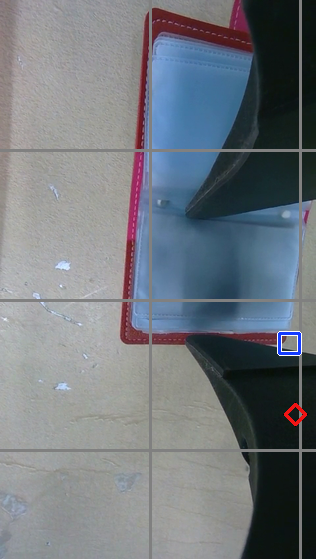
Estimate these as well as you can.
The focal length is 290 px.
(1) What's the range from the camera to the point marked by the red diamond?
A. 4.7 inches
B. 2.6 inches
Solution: B
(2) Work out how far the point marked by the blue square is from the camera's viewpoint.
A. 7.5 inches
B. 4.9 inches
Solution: A
